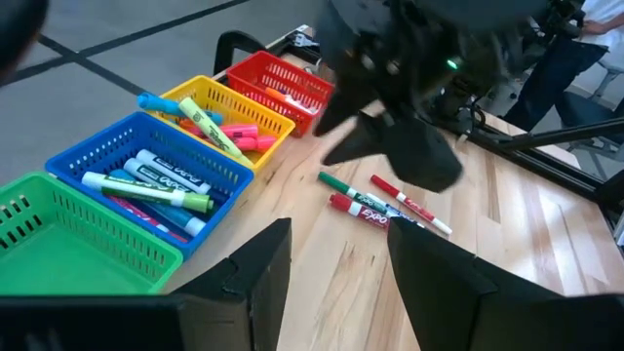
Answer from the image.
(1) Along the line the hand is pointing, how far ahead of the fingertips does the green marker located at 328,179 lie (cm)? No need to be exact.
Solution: 32
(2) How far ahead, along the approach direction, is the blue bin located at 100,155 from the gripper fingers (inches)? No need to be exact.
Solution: 8
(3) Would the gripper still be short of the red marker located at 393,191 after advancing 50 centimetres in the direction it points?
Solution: no
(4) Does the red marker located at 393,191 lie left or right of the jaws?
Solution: right
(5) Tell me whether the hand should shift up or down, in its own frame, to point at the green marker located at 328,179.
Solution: down
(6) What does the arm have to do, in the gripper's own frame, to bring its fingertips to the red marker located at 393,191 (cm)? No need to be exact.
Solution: right by 11, down by 12, forward by 33
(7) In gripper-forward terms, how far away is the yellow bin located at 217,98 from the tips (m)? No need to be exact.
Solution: 0.35
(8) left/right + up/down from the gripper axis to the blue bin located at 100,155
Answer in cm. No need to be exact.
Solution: left by 23, down by 3
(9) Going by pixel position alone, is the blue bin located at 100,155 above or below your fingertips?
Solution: above
